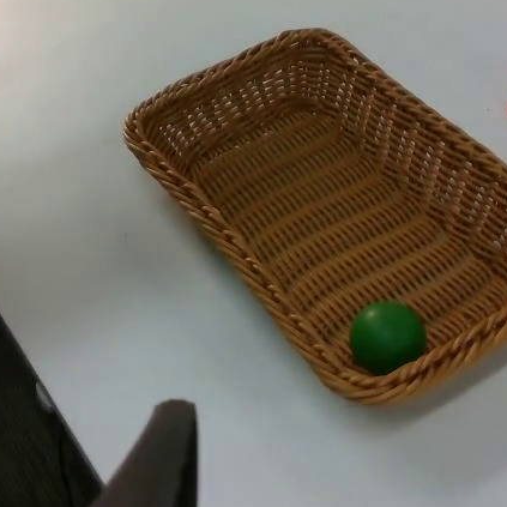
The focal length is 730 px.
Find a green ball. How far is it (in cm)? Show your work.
Position in the image: (388, 339)
Edges: (352, 352), (419, 318)
Size in the image = √((419 − 352)² + (352 − 318)²) = 75 px
Real size ≈ 4.3 cm
Depth = focal length × real size / size in the image = 730 × 4.3 / 75 = 41.9 cm
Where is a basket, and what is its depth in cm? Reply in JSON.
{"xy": [343, 197], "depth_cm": 54.0}
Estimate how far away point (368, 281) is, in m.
0.49
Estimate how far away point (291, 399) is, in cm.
43.8
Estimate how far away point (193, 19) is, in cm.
72.8
